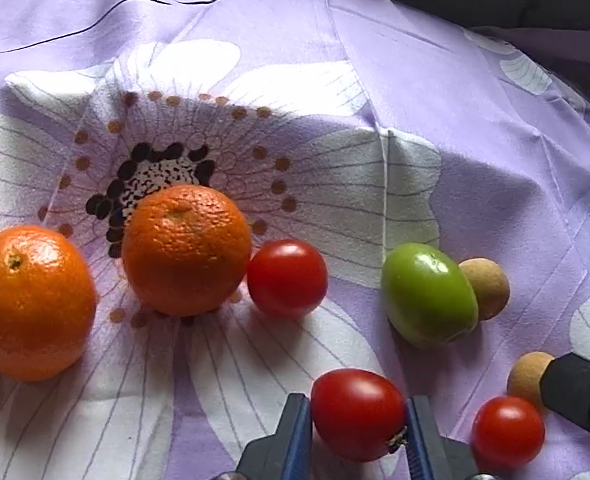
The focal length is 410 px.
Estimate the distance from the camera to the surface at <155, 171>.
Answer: 0.149 meters
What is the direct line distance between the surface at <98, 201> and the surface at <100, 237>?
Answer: 0.014 meters
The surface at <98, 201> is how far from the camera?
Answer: 0.142 meters
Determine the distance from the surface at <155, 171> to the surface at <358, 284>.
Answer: 0.091 meters
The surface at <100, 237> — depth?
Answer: 0.140 meters
